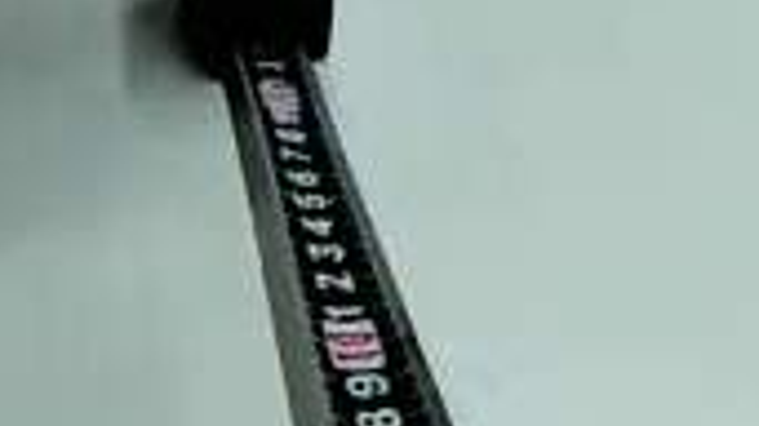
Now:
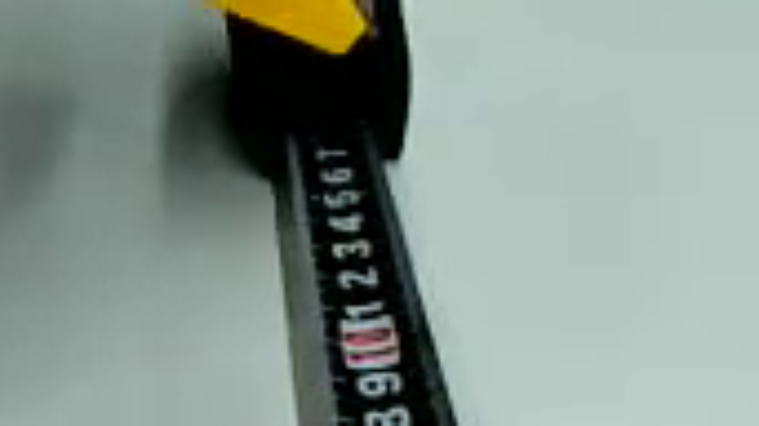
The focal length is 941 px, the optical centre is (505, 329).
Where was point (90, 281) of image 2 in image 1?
[61, 183]
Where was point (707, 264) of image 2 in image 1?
[595, 139]
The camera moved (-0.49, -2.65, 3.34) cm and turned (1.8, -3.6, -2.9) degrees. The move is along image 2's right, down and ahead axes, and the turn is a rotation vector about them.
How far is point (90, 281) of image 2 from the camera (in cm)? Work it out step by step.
Same point in image 1: (61, 183)
Lens distortion: too large to triangulate
Depth ≈ 21.0 cm
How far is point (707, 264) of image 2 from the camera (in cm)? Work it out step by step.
Same point in image 1: (595, 139)
Lens distortion: small
With the camera's turn undone = (595, 139) rotated by (-1.8, 3.6, 2.9) degrees = (663, 174)
Parallax in y = 174 − 264 = -90 px
Pixels from centre = 174 − 329 = -155 px
Depth = (focal length × move down − pixels from centre × move ahead) / parallax = (941 × (-2.65) − (-155) × 3.34) / (-90) = (-2493.65 − (-517.7)) / (-90) = -1975.95 / (-90) = 22.0 cm
